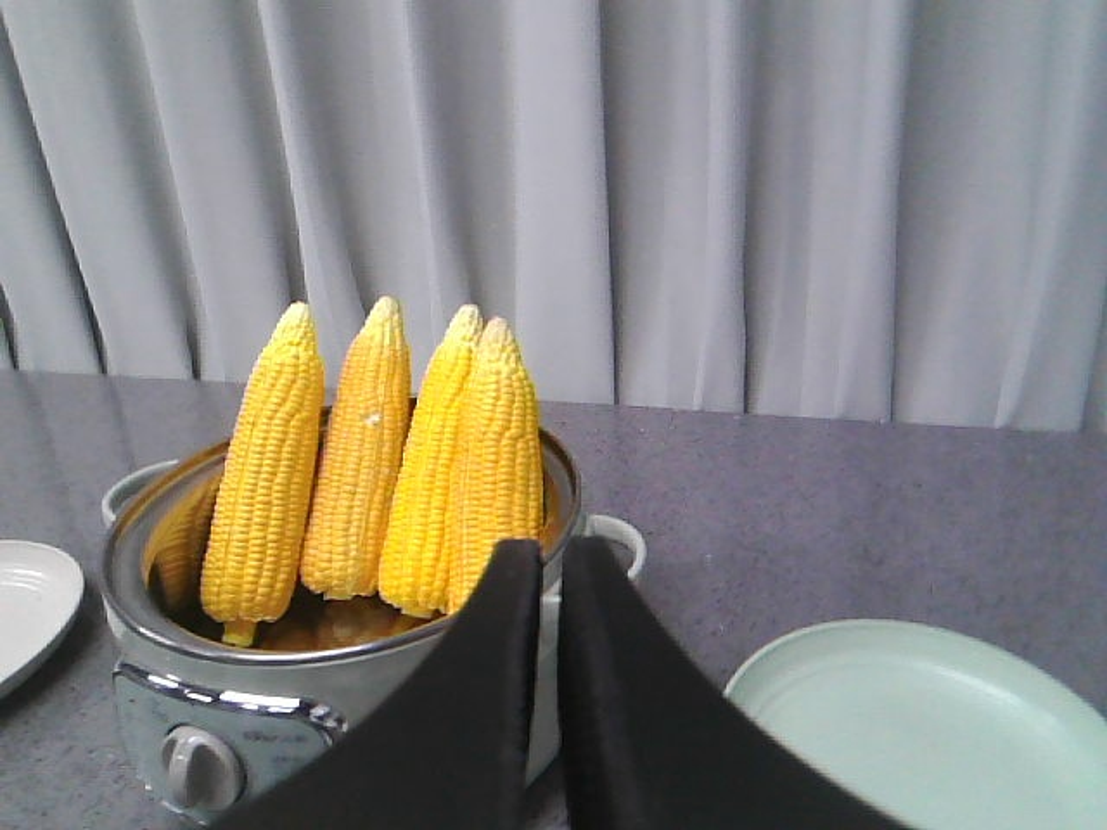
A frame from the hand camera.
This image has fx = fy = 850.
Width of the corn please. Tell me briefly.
In reality, the corn is 4.5 cm wide.

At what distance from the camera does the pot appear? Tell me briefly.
In camera coordinates, the pot has a depth of 34.8 cm.

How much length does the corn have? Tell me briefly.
In the real world, the longest dimension of the corn is about 18.2 cm.

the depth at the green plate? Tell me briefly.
The green plate has a depth from the camera of 45.3 cm.

